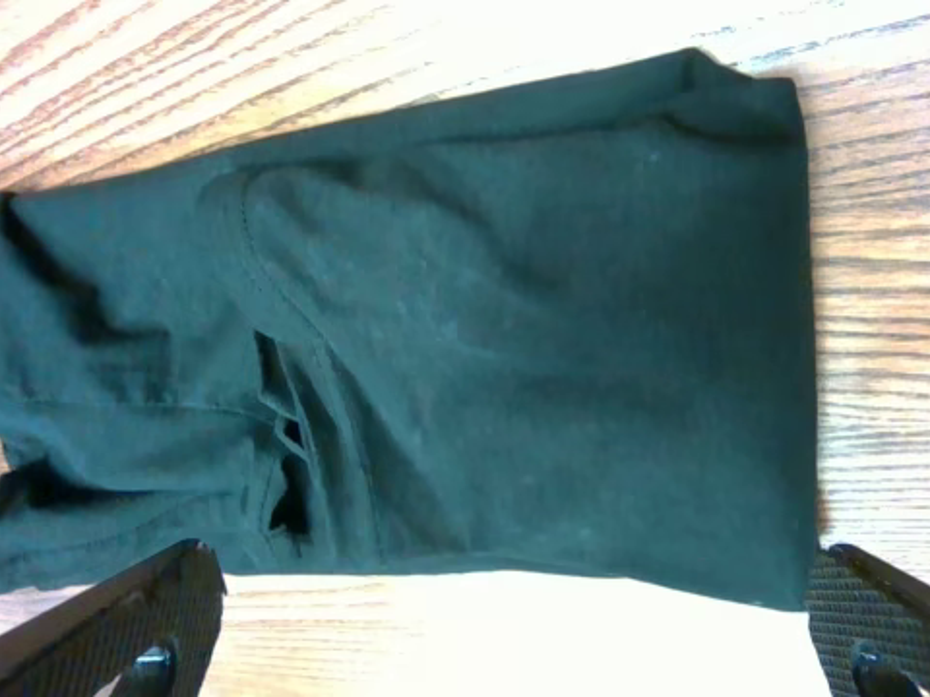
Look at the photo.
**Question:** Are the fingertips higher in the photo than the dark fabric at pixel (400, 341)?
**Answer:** no

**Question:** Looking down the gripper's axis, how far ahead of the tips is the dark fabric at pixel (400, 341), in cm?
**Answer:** 13.4

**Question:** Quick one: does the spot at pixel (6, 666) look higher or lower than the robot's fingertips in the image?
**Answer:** lower

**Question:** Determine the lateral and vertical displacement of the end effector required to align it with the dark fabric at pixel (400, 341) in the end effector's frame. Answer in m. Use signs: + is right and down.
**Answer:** [-0.042, 0.021]

